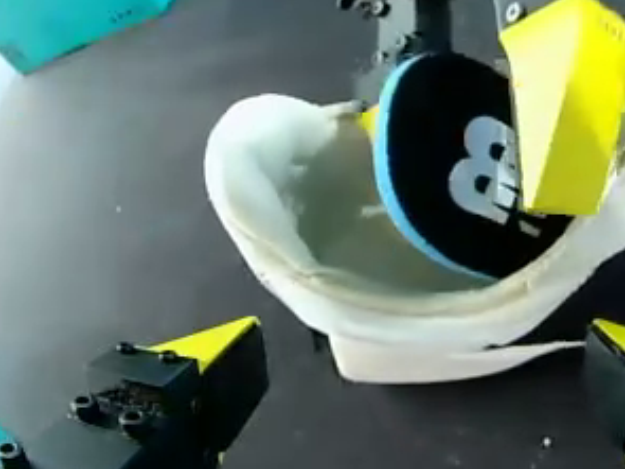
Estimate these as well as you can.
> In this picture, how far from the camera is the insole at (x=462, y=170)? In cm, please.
About 10.6 cm
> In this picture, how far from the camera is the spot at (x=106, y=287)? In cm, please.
About 28.8 cm
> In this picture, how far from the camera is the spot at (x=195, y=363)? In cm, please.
About 8.3 cm
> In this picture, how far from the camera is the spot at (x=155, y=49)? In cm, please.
About 37.7 cm
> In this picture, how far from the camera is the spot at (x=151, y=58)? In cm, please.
About 37.4 cm
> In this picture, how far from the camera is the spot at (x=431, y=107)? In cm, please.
About 10.6 cm
